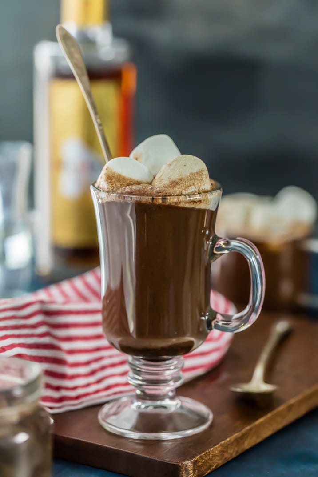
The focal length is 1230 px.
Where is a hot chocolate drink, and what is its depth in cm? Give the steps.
Pixel: (162, 280)
Edge pixels: (162, 135), (162, 438)
Span in the image = 438 - 135 = 303 px
True span: about 17.9 cm
Depth = focal length * true span / span in the image = 1230 * 17.9 / 303 = 72.7 cm
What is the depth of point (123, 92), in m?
1.132
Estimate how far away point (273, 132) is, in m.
1.260
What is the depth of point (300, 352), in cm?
88.9
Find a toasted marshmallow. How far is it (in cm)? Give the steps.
Pixel: (183, 176)
Edge pixels: (153, 180), (208, 173)
Span in the image = sqrt((208 - 153)^2 + (180 - 173)^2) = 55 px
True span: about 3.2 cm
Depth = focal length * true span / span in the image = 1230 * 3.2 / 55 = 71.6 cm
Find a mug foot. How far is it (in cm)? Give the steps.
Pixel: (154, 417)
Edge pixels: (98, 417), (212, 418)
Span in the image = sqrt((212 - 98)^2 + (418 - 417)^2) = 114 px
True span: about 6.9 cm
Depth = focal length * true span / span in the image = 1230 * 6.9 / 114 = 74.4 cm
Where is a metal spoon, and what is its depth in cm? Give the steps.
Pixel: (82, 83)
Edge pixels: (60, 25), (110, 159)
Span in the image = sqrt((110 - 60)^2 + (159 - 25)^2) = 143 px
True span: about 8.8 cm
Depth = focal length * true span / span in the image = 1230 * 8.8 / 143 = 75.7 cm
